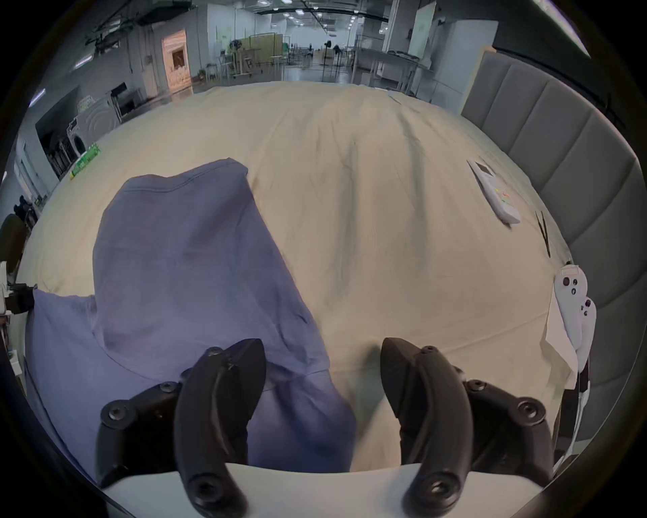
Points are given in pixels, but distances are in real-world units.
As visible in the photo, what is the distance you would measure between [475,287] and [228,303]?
0.634 ft

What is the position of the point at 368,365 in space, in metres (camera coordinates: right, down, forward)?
(0.026, 0.062, 0.099)

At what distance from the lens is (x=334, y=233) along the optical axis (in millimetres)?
140

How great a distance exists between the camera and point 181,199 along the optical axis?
143 millimetres

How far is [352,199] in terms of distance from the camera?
16.0cm

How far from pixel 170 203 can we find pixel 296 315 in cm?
16.4

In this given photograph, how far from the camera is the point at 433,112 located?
0.405 meters

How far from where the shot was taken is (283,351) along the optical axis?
10.3 centimetres

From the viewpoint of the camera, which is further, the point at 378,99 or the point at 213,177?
the point at 378,99

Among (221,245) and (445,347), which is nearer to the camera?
(445,347)

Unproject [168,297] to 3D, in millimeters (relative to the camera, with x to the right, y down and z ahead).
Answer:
(-111, 27, 106)

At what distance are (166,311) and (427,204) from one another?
0.243m

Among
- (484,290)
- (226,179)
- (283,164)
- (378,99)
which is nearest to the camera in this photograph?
(484,290)

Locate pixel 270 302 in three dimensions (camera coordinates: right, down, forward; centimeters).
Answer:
(-3.3, 2.7, 11.4)

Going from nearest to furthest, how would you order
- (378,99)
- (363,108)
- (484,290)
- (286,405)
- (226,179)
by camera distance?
(286,405) < (484,290) < (226,179) < (363,108) < (378,99)

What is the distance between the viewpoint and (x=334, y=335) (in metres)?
0.106

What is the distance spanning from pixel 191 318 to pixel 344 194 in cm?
15.6

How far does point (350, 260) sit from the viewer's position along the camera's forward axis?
0.429 ft

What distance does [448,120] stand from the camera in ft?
1.265

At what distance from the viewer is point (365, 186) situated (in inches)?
6.70

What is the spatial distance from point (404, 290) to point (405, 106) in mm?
521

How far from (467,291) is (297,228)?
14.6 centimetres

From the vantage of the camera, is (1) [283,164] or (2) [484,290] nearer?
(2) [484,290]
